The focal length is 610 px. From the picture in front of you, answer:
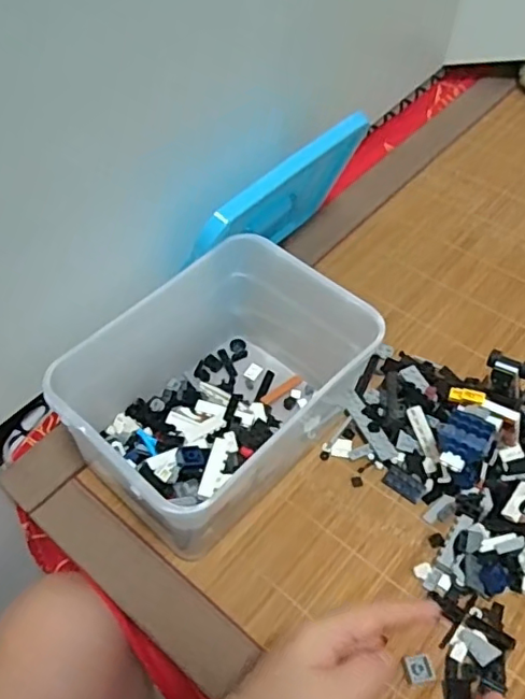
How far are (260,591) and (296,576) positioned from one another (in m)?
0.029

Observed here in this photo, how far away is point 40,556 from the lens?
0.524 m

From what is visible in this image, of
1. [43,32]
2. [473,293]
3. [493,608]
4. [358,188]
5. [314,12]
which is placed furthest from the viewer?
[358,188]

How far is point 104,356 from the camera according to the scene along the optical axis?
46.6 centimetres

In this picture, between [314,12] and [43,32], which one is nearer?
[43,32]

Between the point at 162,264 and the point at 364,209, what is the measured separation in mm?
271

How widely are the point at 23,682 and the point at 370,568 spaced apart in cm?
26.2

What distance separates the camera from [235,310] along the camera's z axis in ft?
1.835

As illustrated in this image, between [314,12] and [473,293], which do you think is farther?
[473,293]

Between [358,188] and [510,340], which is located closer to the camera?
[510,340]

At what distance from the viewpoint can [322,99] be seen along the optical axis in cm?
64.5

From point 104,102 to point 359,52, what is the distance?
317 mm

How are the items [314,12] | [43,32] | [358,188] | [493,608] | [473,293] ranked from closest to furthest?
[43,32]
[493,608]
[314,12]
[473,293]
[358,188]

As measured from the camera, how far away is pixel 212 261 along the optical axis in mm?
499

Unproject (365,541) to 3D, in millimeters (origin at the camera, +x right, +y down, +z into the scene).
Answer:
(77, 148, 468)

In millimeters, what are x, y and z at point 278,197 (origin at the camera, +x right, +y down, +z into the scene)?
(12, -137, 569)

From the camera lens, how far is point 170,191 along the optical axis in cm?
54.0

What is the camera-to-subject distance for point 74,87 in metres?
0.442

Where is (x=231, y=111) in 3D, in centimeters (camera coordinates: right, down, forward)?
(-2.9, -20.8, 55.0)

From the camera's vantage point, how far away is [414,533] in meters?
0.474

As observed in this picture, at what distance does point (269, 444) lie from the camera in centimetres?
39.1

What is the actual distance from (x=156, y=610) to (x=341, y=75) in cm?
56.8

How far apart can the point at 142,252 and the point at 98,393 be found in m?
0.136
